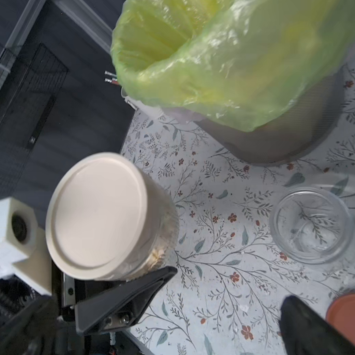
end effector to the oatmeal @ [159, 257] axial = 6.6 centimeters.
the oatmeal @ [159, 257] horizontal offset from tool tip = 0.9 centimeters to the left.
